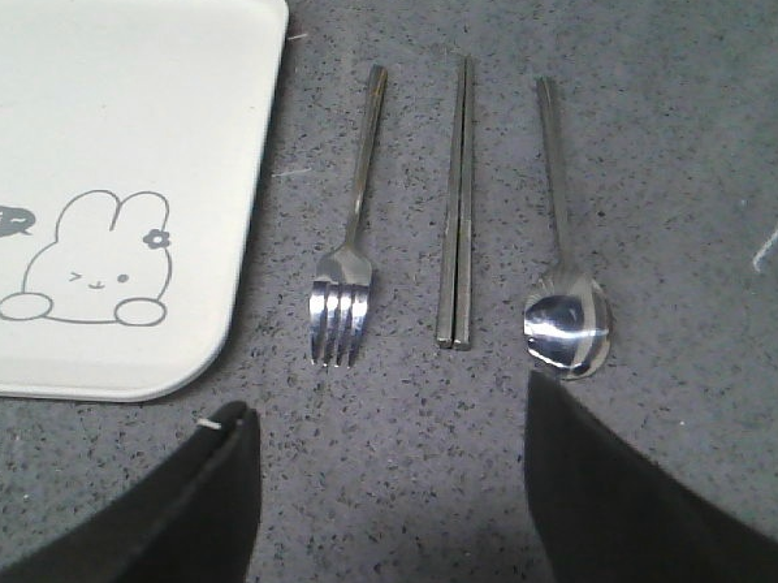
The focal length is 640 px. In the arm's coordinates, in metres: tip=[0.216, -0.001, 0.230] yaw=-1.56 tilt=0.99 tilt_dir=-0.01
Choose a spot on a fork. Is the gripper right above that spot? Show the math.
Fork: at (342, 280)
Where the gripper would land: (393, 578)
Error right in the image ≈ -0.019 m
Error up in the image ≈ 0.114 m
Image right, in the arm's axes = (cos(yaw), sin(yaw)) = (cos(-1.56), sin(-1.56)) = (0.011, -1.000)
Image up, in the arm's axes = (-sin(yaw), cos(yaw)) = (1.000, 0.011)
Move = error right · image right + error up · image up = -0.019 · (0.011, -1.000) + 0.114 · (1.000, 0.011) = (0.114, 0.020) m
New position = tip + move = (0.216, -0.001) + (0.114, 0.020) = (0.330, 0.019) m
Distance to move = √(0.114² + 0.020²) = 0.116 m
Lined up (within 0.02 m)? 0.116 ≥ 0.02, so no
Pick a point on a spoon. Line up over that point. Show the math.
Spoon: at (567, 322)
Where the gripper would land: (393, 578)
Error right in the image ≈ 0.076 m
Error up in the image ≈ 0.096 m
Image right, in the arm's axes = (cos(yaw), sin(yaw)) = (cos(-1.56), sin(-1.56)) = (0.011, -1.000)
Image up, in the arm's axes = (-sin(yaw), cos(yaw)) = (1.000, 0.011)
Move = error right · image right + error up · image up = 0.076 · (0.011, -1.000) + 0.096 · (1.000, 0.011) = (0.097, -0.075) m
New position = tip + move = (0.216, -0.001) + (0.097, -0.075) = (0.313, -0.076) m
Distance to move = √(0.097² + (-0.075)²) = 0.123 m
Lined up to begin with (within 0.02 m)? 0.123 ≥ 0.02, so no
